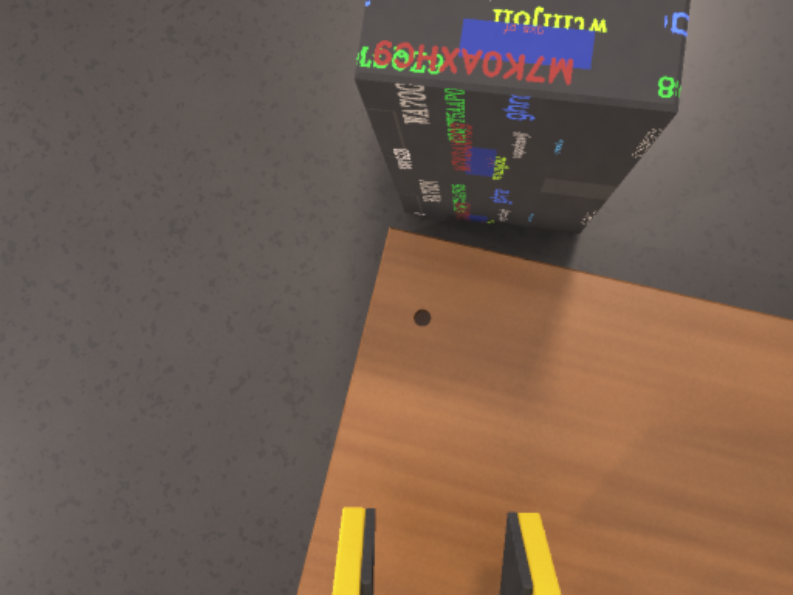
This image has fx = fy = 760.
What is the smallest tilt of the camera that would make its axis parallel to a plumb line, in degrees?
8 degrees

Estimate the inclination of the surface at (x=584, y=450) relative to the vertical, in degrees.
90 degrees

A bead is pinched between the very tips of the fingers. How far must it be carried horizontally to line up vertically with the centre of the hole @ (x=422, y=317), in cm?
4.8 cm

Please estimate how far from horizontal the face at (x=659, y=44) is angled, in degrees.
0 degrees

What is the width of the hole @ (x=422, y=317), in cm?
0.4 cm

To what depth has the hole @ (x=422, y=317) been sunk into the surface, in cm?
0.5 cm

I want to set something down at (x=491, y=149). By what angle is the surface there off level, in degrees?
90 degrees

